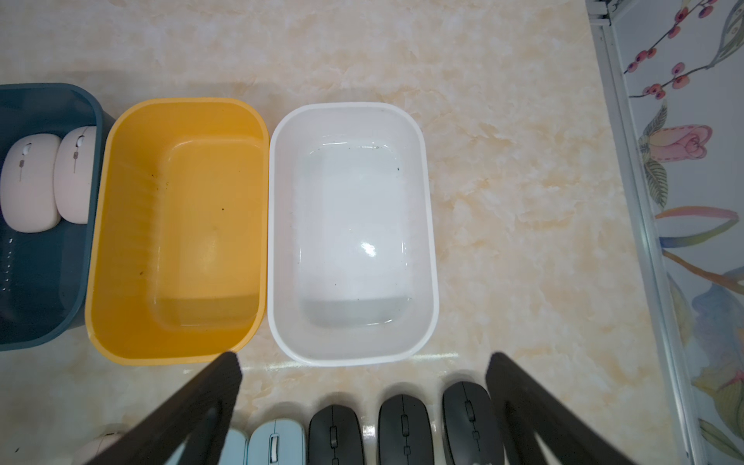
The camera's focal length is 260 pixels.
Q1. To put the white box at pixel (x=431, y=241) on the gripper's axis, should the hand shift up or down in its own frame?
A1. To aim directly at the white box at pixel (x=431, y=241), the end effector must shift, in its own frame, down.

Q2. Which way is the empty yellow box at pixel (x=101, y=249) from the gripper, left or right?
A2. Relative to the gripper, the empty yellow box at pixel (x=101, y=249) is on the left.

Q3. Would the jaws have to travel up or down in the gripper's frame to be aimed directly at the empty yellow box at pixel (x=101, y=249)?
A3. In the tool frame, pointing straight at the empty yellow box at pixel (x=101, y=249) requires the gripper to move down.

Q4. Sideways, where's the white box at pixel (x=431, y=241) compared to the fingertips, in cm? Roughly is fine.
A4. The TCP must translate sideways to align with the white box at pixel (x=431, y=241), by 7 cm to the right.

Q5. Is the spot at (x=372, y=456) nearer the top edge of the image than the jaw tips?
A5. No.

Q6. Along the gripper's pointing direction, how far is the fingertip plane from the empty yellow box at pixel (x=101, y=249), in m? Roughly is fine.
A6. Along the tool axis, the empty yellow box at pixel (x=101, y=249) sits beyond the tool tip by 0.15 m.

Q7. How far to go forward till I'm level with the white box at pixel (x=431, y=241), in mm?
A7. The forward offset of the white box at pixel (x=431, y=241) from the gripper's fingertips along the gripper's axis is 162 mm.

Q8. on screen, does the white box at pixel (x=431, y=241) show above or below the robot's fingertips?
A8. The white box at pixel (x=431, y=241) appears above the robot's fingertips in the picture.

